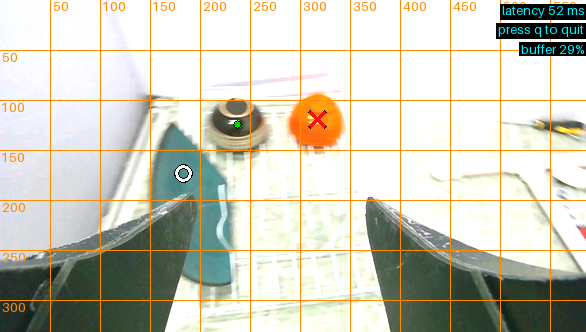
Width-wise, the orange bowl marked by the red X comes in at one hundred five millimetres.
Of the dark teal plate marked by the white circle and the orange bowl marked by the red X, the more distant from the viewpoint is the orange bowl.
